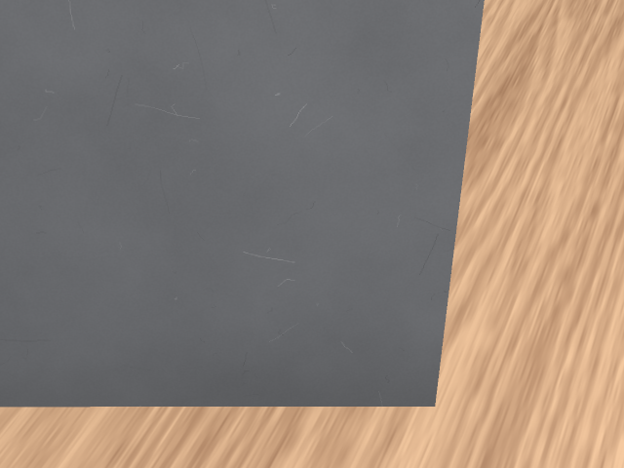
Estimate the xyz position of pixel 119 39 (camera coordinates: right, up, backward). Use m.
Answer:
(-0.058, 0.058, -0.433)

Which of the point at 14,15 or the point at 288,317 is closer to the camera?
the point at 14,15

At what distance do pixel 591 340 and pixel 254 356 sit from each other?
5.46 inches

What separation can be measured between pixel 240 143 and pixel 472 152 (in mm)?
243

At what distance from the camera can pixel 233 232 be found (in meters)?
0.473

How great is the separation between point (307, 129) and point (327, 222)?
3.6cm

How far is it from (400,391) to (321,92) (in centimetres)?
12.3

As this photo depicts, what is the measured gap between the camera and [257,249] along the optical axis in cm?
47.7

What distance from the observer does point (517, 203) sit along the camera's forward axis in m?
0.640

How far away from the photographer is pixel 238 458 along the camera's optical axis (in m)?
0.489

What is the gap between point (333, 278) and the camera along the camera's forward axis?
0.485m

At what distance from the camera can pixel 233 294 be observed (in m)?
0.486

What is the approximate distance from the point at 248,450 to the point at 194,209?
8.7cm

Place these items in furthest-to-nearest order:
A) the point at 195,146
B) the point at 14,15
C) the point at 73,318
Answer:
the point at 73,318, the point at 195,146, the point at 14,15

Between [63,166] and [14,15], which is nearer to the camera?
[14,15]

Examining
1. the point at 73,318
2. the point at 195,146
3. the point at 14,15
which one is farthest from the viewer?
the point at 73,318

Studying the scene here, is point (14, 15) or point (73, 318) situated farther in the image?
point (73, 318)

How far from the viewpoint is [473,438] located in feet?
1.654

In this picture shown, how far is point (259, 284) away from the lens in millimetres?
484

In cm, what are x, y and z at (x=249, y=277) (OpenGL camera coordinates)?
(-2.1, -1.4, -48.3)

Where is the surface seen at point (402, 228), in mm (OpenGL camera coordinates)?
(30, 2, -476)

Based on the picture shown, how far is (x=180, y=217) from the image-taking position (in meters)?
0.468

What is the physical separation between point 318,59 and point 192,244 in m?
0.077
